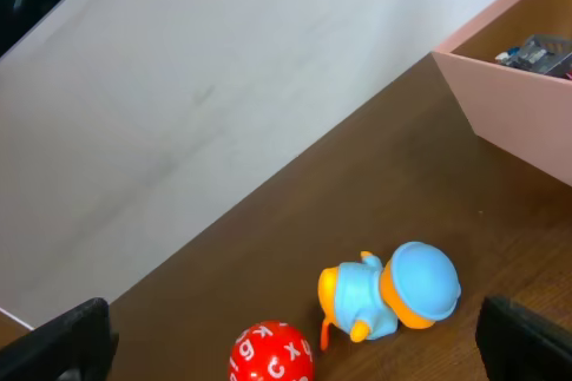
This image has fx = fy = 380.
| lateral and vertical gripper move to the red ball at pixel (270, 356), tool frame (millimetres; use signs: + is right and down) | -19, 154 |
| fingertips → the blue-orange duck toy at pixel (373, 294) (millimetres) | 195 |
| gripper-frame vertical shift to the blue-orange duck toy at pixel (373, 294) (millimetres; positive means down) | 123 |
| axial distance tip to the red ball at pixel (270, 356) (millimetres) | 114 |
